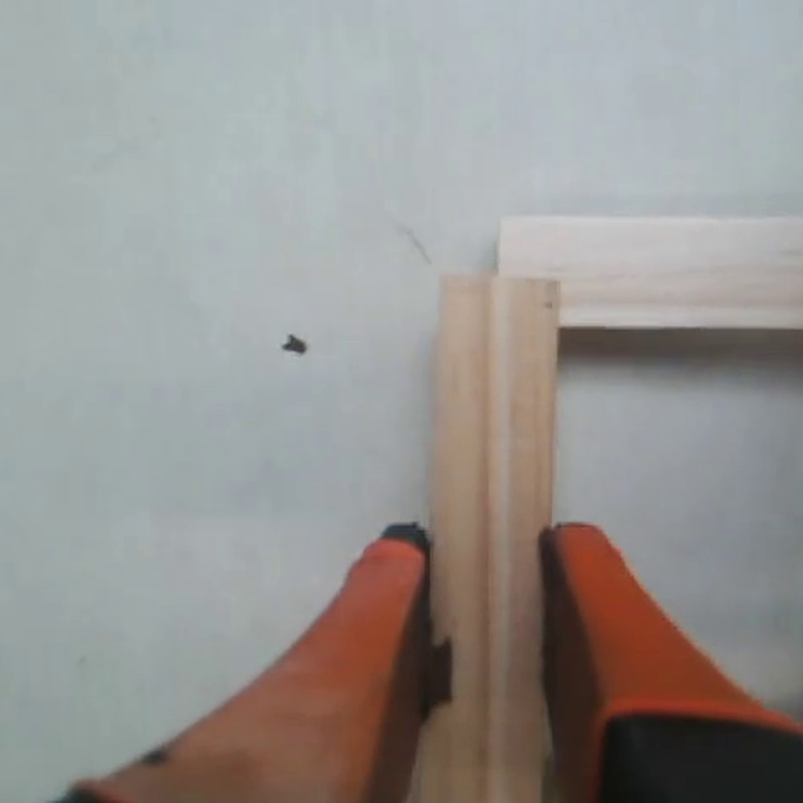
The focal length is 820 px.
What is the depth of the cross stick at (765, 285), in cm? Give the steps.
Real size ≈ 1.6 cm
Opposite edges: (765, 328), (767, 218)
Apparent size = √((767 - 765)² + (328 - 218)²) = 110 px
Depth = focal length · real size / apparent size = 820 · 1.6 / 110 = 11.9 cm
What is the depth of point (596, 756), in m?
0.064
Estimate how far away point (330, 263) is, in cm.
13.8
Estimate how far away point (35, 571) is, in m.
0.141
